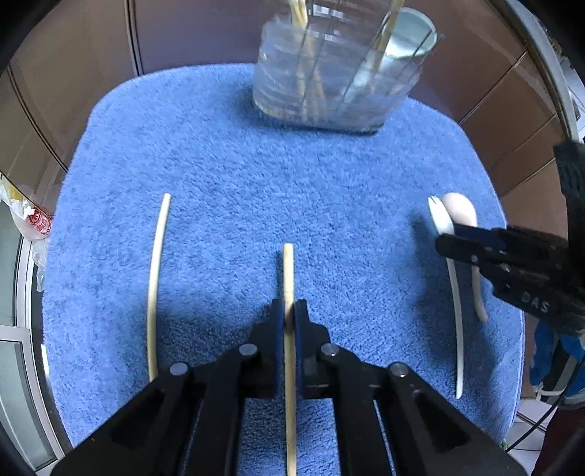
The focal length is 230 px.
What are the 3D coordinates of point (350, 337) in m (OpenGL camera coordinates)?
(0.040, -0.060, -0.137)

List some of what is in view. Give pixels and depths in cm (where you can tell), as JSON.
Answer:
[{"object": "blue towel", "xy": [238, 183], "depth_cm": 15.4}, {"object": "clear holder", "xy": [336, 84]}]

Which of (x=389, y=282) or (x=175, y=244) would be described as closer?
(x=175, y=244)

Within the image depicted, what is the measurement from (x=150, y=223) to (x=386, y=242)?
0.17m

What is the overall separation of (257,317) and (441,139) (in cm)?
33.7

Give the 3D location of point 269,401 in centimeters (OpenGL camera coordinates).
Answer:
(-1.2, -9.4, -11.3)

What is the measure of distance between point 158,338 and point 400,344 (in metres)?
0.17

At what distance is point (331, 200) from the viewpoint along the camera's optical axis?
0.544 ft

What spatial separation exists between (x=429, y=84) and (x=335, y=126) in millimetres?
240

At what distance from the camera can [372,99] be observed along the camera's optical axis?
154mm

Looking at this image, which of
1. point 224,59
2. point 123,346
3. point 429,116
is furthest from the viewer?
point 429,116

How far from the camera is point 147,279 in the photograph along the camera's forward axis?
0.12m

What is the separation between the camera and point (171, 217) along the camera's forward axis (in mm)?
136

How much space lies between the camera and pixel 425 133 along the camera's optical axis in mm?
239

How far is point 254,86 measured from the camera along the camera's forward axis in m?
0.16

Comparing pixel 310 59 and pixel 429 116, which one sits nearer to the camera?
pixel 310 59

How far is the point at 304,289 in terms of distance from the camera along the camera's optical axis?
0.461 feet

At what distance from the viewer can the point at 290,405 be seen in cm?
11.1
